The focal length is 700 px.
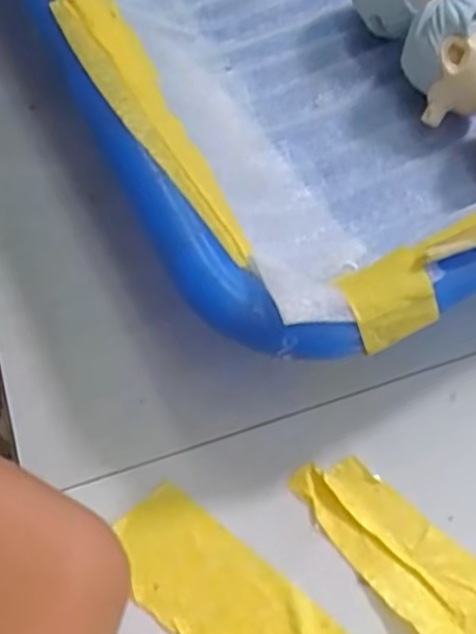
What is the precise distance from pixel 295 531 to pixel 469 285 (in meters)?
0.06

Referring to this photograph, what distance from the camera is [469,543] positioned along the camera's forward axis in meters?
0.13

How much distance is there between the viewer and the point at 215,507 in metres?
0.14

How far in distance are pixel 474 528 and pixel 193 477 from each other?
55 mm

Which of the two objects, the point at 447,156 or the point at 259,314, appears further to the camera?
the point at 447,156

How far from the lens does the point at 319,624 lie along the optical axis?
0.13 m

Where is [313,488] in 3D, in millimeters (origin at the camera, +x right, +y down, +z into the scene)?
(15, 33, 136)

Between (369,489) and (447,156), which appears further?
(447,156)

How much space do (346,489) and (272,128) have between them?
0.09m

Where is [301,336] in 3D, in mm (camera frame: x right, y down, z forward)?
(11, 3, 118)

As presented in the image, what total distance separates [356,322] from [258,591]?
0.174 ft

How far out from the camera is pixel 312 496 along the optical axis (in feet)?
0.44

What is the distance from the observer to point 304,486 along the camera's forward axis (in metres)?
0.14

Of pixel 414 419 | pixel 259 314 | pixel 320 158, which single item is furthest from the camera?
pixel 320 158

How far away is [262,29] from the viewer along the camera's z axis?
0.18 m

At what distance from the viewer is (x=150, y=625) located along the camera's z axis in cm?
12.6

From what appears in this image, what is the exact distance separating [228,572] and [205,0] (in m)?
0.14

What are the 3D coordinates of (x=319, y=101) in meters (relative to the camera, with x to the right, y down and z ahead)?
(0.021, -0.054, 0.174)

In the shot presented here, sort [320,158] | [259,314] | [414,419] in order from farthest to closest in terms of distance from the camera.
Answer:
[320,158]
[414,419]
[259,314]

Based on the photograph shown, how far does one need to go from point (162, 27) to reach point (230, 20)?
0.75 inches

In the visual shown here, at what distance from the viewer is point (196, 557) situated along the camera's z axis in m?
0.13

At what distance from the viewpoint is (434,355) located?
0.15 metres

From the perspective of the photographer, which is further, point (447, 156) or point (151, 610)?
point (447, 156)
